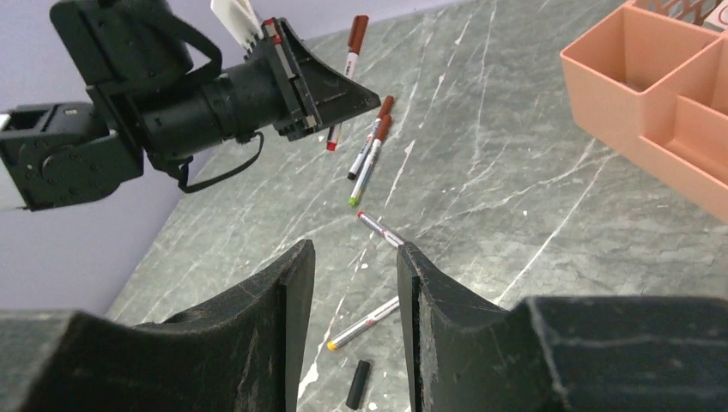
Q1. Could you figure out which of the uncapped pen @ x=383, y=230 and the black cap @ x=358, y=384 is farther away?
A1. uncapped pen

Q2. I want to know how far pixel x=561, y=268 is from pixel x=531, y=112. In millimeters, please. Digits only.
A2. 184

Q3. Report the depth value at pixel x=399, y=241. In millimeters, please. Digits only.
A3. 400

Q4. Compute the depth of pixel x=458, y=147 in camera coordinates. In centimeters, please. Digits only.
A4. 43.6

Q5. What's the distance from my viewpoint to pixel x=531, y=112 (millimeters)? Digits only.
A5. 407

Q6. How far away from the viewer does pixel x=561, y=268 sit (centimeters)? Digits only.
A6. 30.9

